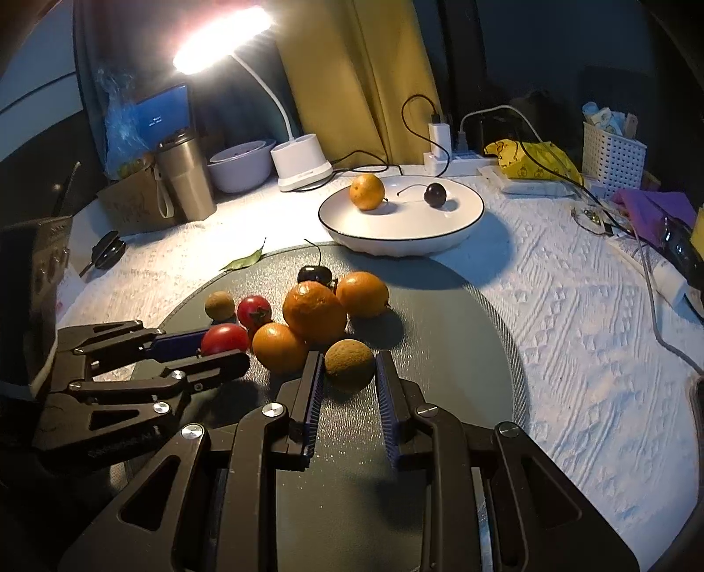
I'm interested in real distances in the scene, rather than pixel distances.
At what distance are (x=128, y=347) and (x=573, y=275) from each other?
358mm

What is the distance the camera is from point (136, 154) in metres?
0.371

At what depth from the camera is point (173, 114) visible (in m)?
0.422

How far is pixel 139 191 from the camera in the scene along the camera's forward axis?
37.8 centimetres

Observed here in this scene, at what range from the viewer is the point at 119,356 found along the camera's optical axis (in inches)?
4.89

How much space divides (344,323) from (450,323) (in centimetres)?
7.5

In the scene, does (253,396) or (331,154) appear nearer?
(253,396)

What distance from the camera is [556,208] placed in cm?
27.2

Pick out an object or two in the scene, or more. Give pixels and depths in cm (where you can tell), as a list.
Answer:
- dark cherry (314, 274)
- small brown fruit (350, 364): 11.2 cm
- white plate (439, 240): 20.9 cm
- worktop (593, 317)

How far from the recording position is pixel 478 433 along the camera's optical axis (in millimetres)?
68

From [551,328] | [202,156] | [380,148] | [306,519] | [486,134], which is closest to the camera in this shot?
[306,519]

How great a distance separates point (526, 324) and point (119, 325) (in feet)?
0.966

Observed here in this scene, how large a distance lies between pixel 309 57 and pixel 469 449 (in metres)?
0.527

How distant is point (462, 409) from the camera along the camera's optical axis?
0.438 feet

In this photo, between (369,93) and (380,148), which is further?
(380,148)

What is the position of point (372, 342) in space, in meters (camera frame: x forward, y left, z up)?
(0.182, -0.016, -0.037)

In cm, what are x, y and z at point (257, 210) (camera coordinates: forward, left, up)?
(40.7, 14.7, 12.4)

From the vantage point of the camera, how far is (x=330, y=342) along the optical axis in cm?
17.0
